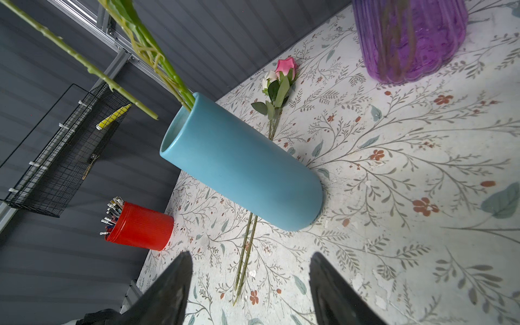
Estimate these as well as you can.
narrower than 10 cm, the teal cylinder vase seen at 212,145?
Answer:
yes
Is it the teal cylinder vase seen at 212,145 or the pink rose seen at 286,64 that's farther from the camera?
Answer:
the pink rose
Estimate the physical length of the teal cylinder vase seen at 212,145 from the picture.
Answer:
approximately 21.9 cm
